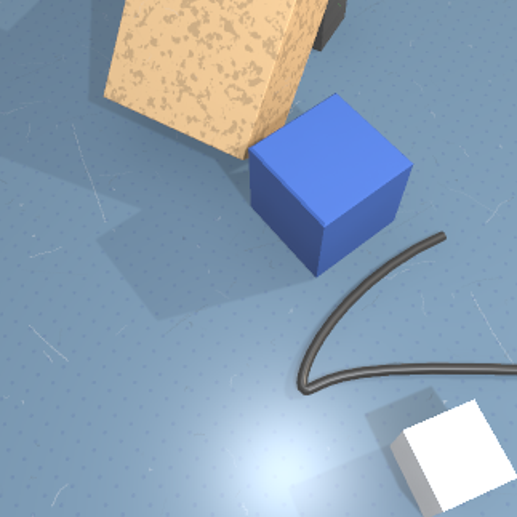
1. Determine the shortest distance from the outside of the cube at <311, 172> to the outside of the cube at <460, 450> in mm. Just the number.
88
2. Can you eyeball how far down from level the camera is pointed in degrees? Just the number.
63
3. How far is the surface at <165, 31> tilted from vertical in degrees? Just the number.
42
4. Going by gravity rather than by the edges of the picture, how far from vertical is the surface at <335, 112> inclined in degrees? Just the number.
90
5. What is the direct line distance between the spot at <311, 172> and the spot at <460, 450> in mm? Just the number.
134
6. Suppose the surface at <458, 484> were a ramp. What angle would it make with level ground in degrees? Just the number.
0
